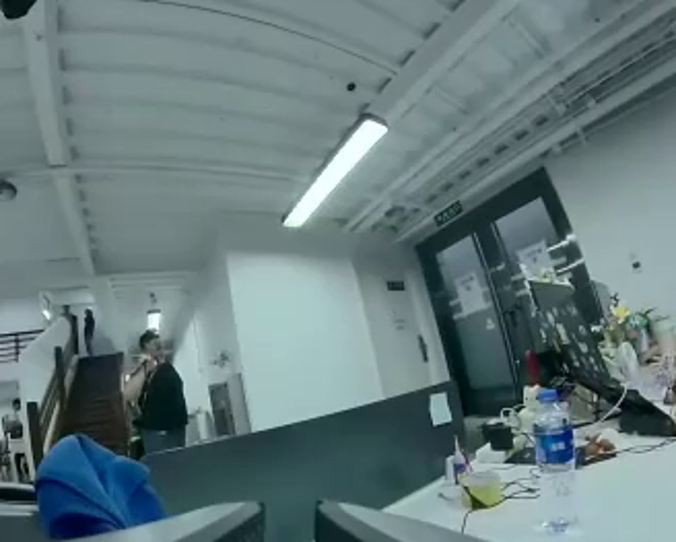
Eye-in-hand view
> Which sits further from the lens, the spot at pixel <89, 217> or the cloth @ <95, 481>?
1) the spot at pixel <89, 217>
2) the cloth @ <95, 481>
1) the spot at pixel <89, 217>
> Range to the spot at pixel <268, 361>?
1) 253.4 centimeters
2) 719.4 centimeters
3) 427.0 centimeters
1) 253.4 centimeters
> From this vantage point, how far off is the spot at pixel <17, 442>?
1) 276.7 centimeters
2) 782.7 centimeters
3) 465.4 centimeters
1) 276.7 centimeters
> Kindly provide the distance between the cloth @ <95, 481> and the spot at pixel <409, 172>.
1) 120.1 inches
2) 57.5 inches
1) 120.1 inches
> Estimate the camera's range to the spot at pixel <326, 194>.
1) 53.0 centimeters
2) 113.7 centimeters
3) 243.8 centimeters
3) 243.8 centimeters
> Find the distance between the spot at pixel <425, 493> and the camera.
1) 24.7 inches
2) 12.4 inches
1) 24.7 inches
